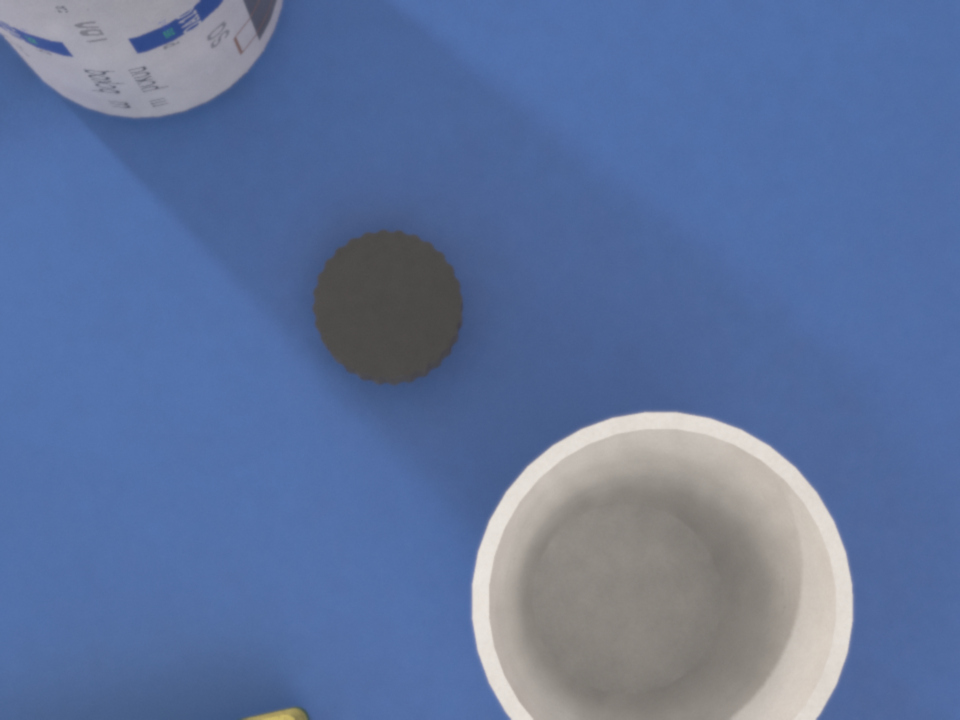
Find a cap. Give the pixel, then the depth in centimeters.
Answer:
(388, 307), 45.1 centimeters

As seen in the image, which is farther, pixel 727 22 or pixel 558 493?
pixel 727 22

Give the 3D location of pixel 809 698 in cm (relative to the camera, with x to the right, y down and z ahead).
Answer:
(6.0, 6.1, 36.7)

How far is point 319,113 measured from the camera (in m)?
0.47

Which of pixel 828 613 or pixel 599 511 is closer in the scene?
pixel 828 613

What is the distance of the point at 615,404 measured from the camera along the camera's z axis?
18.27 inches

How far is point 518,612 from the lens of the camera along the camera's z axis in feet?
1.38

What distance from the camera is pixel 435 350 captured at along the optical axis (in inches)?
17.70

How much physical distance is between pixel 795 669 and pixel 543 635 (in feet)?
0.28

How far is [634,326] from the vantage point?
46.6cm

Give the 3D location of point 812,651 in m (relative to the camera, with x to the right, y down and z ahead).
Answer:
(0.062, 0.054, 0.378)

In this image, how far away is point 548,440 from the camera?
463 millimetres

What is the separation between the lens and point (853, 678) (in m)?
0.46

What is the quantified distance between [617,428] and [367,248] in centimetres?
10.2

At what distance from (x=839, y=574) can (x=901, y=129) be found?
142 mm

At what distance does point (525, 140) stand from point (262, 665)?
13.5 centimetres

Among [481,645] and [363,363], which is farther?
[363,363]

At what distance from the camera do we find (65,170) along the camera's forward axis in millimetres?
470
